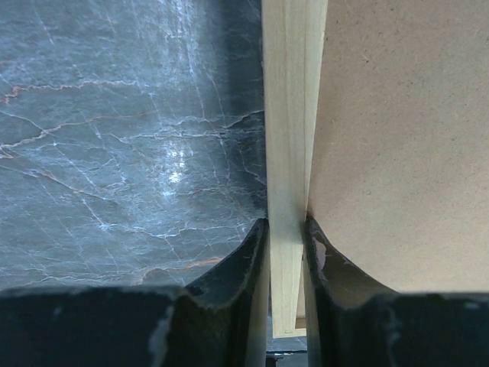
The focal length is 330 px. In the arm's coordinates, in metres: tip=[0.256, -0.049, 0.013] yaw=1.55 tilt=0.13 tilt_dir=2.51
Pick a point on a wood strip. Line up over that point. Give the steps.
Wood strip: at (293, 18)
Going straight down, the gripper lands at: (286, 225)
Offset right in the image ≈ 0.003 m
Offset up in the image ≈ 0.087 m
Image right, in the arm's axes = (cos(yaw), sin(yaw)) = (cos(1.55), sin(1.55)) = (0.021, 1.000)
Image up, in the arm's axes = (-sin(yaw), cos(yaw)) = (-1.000, 0.021)
Move = offset right × image right + offset up × image up = 0.003 × (0.021, 1.000) + 0.087 × (-1.000, 0.021) = (-0.087, 0.005) m
Goal = tip + move = (0.256, -0.049) + (-0.087, 0.005) = (0.169, -0.044) m
Length of the move = √((-0.087)² + 0.005²) = 0.087 m
Lined up before moving (within 0.02 m)? 0.087 ≥ 0.02, so no
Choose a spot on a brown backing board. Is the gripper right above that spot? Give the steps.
Brown backing board: at (460, 198)
Going straight down, the gripper lands at: (286, 225)
Offset right in the image ≈ 0.078 m
Offset up in the image ≈ 0.009 m
Image right, in the arm's axes = (cos(yaw), sin(yaw)) = (cos(1.55), sin(1.55)) = (0.021, 1.000)
Image up, in the arm's axes = (-sin(yaw), cos(yaw)) = (-1.000, 0.021)
Move = offset right × image right + offset up × image up = 0.078 × (0.021, 1.000) + 0.009 × (-1.000, 0.021) = (-0.007, 0.078) m
Goal = tip + move = (0.256, -0.049) + (-0.007, 0.078) = (0.249, 0.029) m
Length of the move = √((-0.007)² + 0.078²) = 0.078 m
Lined up (within 0.02 m)? 0.078 ≥ 0.02, so no
